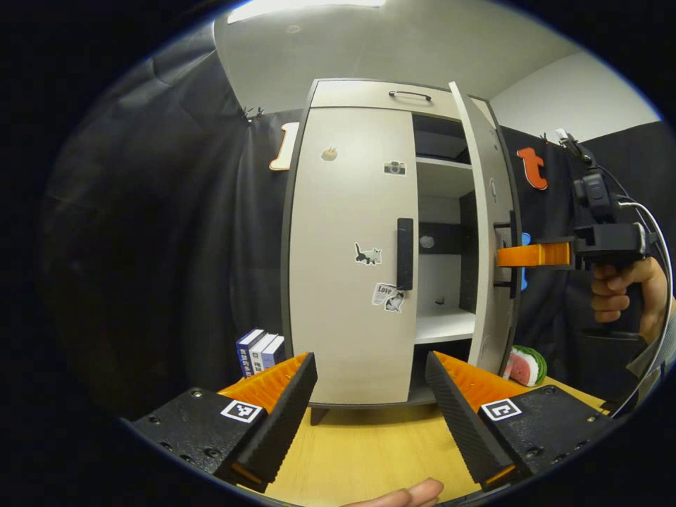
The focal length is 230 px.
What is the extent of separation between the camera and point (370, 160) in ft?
1.39

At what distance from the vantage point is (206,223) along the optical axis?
29.71 inches

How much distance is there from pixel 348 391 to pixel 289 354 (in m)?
0.17

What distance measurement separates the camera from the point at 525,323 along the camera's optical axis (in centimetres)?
67.3

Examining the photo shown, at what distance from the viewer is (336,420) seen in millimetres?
448

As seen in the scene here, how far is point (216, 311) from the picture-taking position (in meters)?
0.77

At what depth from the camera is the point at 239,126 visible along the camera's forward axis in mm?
841

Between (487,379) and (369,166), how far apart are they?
1.441 feet

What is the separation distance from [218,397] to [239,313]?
935 mm

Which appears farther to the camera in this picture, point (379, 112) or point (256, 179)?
point (256, 179)

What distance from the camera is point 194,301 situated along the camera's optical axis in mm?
670

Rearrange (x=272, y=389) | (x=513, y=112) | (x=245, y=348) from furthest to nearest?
(x=513, y=112) > (x=245, y=348) > (x=272, y=389)

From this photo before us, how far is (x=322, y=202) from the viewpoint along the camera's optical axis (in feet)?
1.39

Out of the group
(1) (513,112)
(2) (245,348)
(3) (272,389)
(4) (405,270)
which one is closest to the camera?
(3) (272,389)

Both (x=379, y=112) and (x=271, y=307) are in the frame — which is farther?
(x=271, y=307)

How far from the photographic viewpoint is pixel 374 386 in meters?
0.42

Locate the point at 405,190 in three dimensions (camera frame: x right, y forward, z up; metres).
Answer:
(0.130, 0.415, 0.143)

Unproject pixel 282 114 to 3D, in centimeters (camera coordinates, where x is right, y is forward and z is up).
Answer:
(-31.5, 92.7, 80.2)

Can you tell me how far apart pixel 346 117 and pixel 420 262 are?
52.6 centimetres

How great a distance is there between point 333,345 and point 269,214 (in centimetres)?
68.9

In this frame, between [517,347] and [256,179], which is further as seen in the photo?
[256,179]

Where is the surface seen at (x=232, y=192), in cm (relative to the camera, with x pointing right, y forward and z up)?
(-48.0, 90.1, 30.5)

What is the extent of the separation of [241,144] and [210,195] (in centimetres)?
37.2
